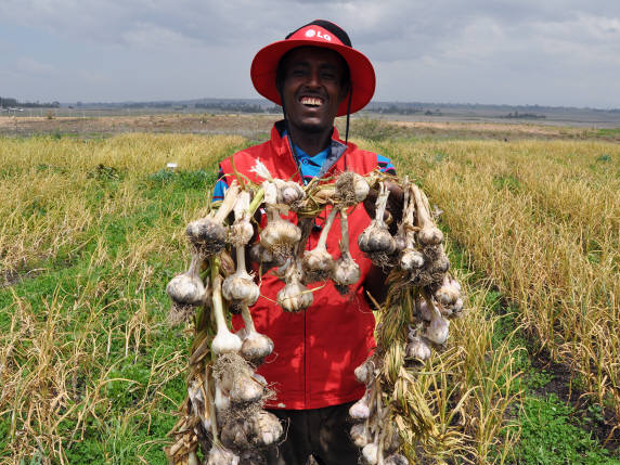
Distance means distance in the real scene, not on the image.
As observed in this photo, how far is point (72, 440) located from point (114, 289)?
5.34 ft

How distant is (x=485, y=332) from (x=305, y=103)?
1780 millimetres

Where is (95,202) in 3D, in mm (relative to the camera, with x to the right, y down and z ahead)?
(-2963, -421, 5903)

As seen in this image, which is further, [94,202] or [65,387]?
[94,202]

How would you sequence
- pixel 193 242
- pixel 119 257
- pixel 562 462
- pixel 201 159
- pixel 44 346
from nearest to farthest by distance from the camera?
1. pixel 193 242
2. pixel 562 462
3. pixel 44 346
4. pixel 119 257
5. pixel 201 159

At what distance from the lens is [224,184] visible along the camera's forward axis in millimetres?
1187

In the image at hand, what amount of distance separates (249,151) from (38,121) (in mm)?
52788

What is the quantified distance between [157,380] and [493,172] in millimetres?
8908

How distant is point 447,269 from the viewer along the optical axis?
0.87 m

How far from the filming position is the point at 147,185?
7345 mm

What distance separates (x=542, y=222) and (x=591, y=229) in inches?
29.0

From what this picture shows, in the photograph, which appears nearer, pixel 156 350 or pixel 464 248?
pixel 156 350

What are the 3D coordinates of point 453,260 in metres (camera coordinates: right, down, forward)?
(1.42, 0.28, 4.05)

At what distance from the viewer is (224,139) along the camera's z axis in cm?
1760

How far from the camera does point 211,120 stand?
48305mm

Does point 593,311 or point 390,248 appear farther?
point 593,311

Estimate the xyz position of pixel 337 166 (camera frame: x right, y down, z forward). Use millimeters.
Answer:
(84, -198, 1247)

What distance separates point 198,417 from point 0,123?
2115 inches

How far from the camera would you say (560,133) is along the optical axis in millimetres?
43666

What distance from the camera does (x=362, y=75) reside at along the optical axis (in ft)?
4.35

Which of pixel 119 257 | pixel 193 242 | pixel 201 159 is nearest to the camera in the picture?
pixel 193 242

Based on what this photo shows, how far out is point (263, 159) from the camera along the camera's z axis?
1.29 meters

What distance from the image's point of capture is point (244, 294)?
78 cm
